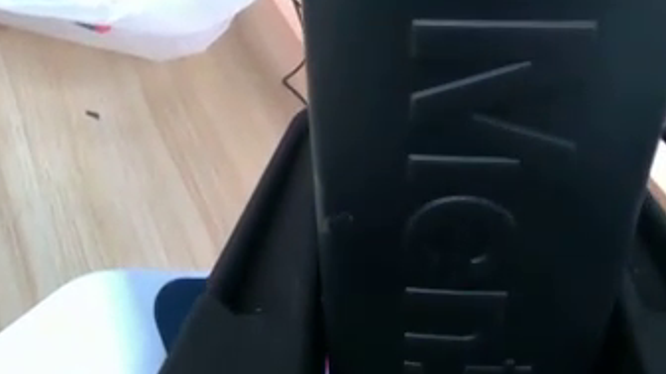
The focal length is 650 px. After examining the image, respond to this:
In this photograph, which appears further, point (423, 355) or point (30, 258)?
point (30, 258)

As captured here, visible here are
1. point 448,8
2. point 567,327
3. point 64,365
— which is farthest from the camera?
point 64,365

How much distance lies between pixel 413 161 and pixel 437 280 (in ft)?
0.054

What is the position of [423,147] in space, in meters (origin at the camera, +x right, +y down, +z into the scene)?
(0.009, -0.004, 0.064)

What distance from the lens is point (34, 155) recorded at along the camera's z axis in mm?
233

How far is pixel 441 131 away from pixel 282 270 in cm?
3.2

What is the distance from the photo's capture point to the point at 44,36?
289 millimetres

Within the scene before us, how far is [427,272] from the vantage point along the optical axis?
74 millimetres

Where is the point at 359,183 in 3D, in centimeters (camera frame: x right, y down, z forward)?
(0.3, 0.0, 6.8)

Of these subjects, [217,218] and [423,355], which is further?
[217,218]

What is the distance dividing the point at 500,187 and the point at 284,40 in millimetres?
528

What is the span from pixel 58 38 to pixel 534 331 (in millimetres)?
277

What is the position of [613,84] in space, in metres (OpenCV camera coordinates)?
(0.026, -0.009, 0.058)

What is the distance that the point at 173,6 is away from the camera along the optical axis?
27.4cm

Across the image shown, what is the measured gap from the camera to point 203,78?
396 mm

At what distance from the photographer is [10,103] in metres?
0.243

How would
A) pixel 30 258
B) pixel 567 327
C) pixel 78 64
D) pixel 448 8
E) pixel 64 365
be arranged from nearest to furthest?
pixel 448 8 < pixel 567 327 < pixel 64 365 < pixel 30 258 < pixel 78 64

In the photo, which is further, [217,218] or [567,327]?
[217,218]

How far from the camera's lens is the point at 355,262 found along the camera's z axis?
7.4 cm

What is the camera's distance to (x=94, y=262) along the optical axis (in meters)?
0.221

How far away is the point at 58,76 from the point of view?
0.279 m

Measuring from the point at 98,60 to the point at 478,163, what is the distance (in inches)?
11.15

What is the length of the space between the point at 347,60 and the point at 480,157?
0.017 m
